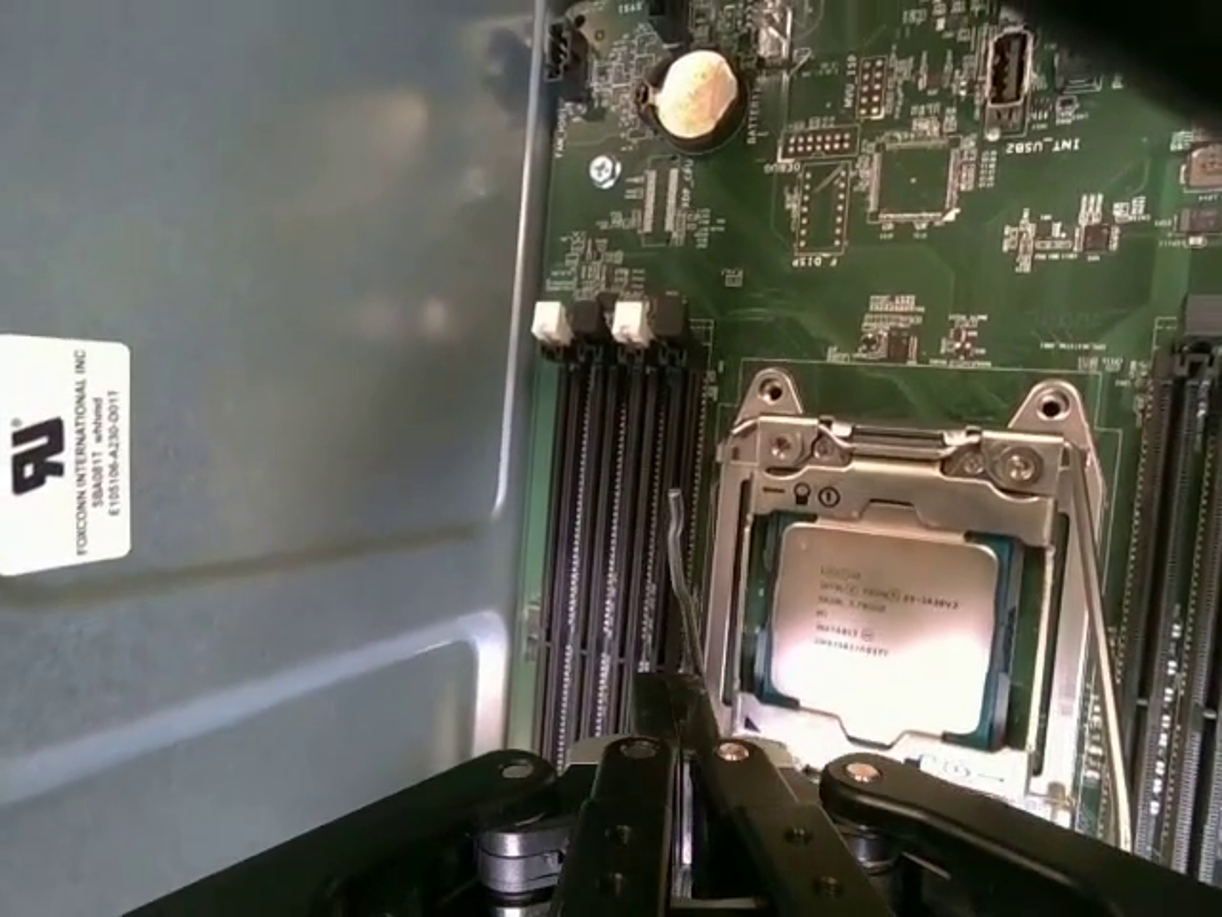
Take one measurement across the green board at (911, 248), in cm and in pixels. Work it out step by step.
True size ≈ 14.0 cm
Edges: (567, 103), (1150, 349)
Apparent size = √((1150 − 567)² + (349 − 103)²) = 633 px
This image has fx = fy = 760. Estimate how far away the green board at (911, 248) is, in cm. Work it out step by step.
Depth = focal length × true size ÷ apparent size = 760 × 14.0 ÷ 633 = 16.8 cm
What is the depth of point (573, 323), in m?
0.168
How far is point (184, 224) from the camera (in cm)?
10.9
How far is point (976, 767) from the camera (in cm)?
14.6
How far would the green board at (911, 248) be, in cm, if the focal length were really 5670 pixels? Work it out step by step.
Depth = focal length × true size ÷ apparent size = 5670 × 14.0 ÷ 633 = 125.4 cm
